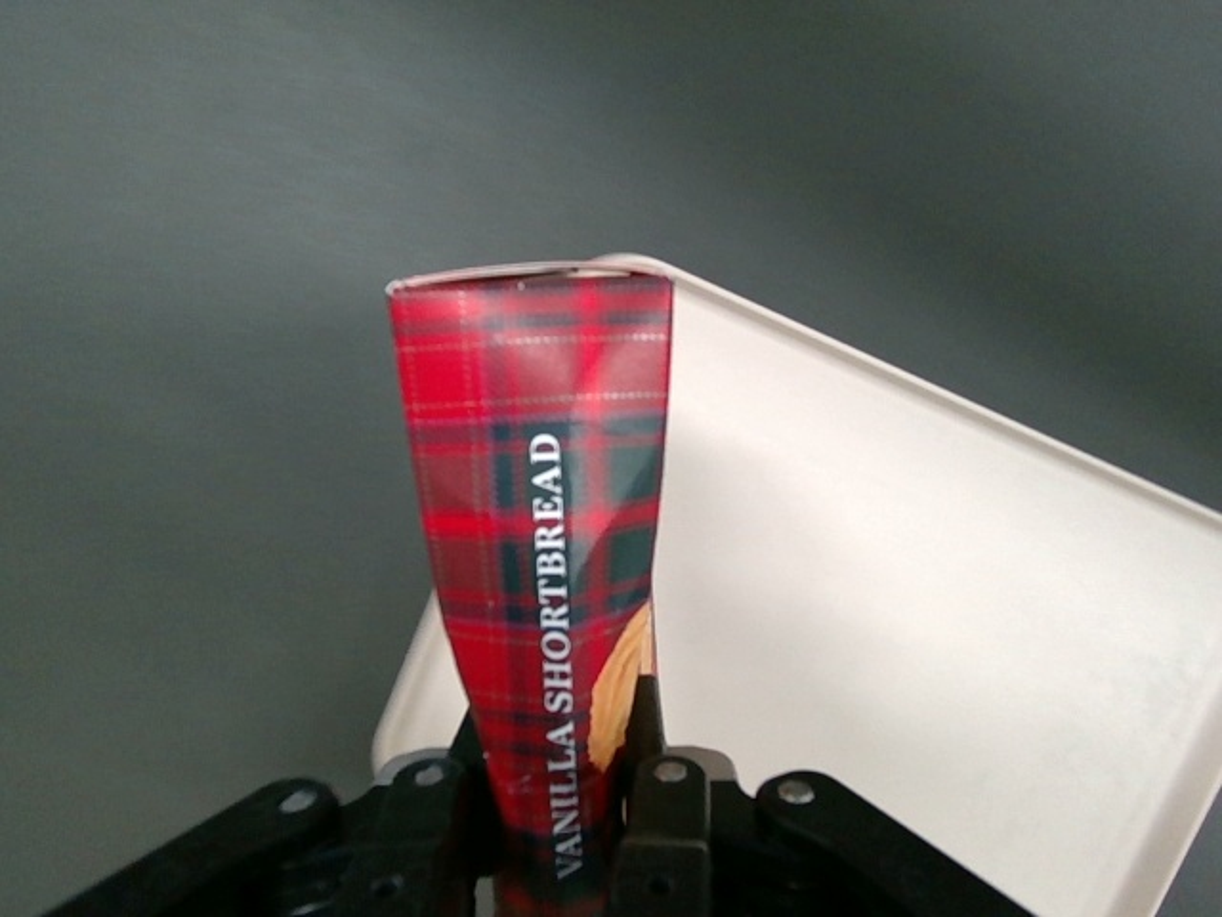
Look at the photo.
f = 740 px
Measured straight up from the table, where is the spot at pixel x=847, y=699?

Roughly 0.000 metres.

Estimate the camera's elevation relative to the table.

Roughly 0.325 metres.

